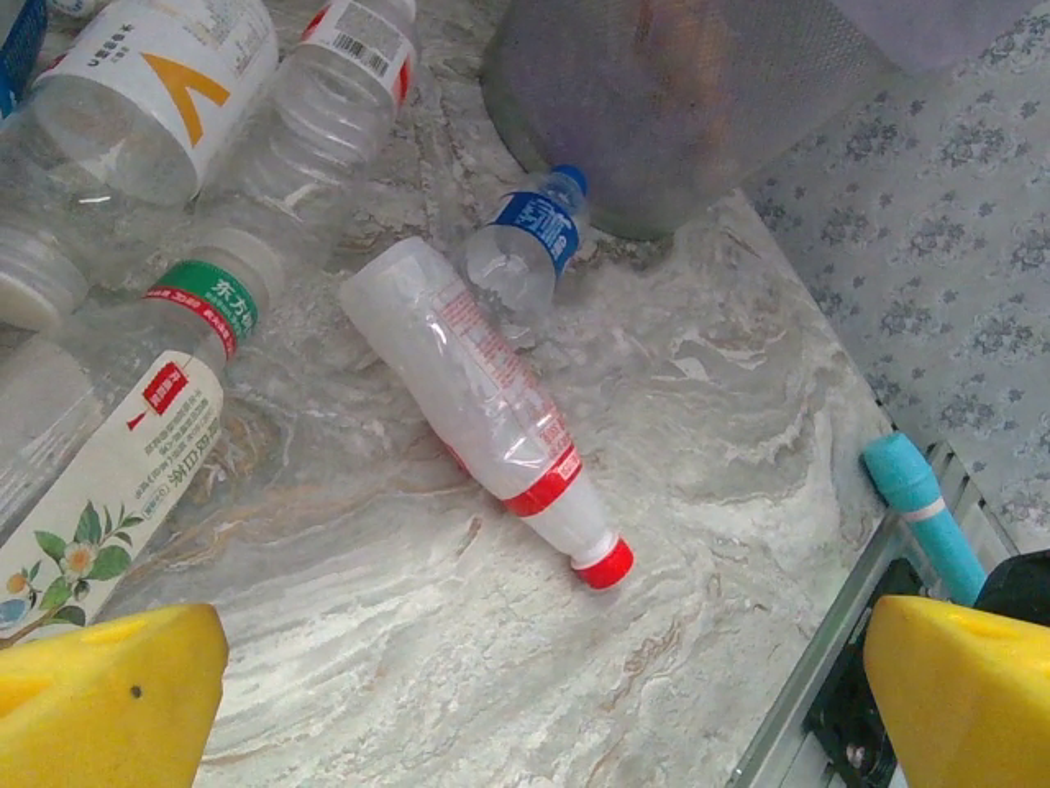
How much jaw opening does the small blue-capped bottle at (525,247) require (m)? Edge to edge, the small blue-capped bottle at (525,247) spans 0.052 m.
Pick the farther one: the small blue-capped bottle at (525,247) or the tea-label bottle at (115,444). Of the small blue-capped bottle at (525,247) and the tea-label bottle at (115,444), the more distant from the viewpoint is the small blue-capped bottle.
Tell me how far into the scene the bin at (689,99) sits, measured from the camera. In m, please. The distance from the camera to the bin at (689,99) is 0.375 m.
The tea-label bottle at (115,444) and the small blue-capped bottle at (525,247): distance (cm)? Straight-line distance, the tea-label bottle at (115,444) to the small blue-capped bottle at (525,247): 22.4 cm.
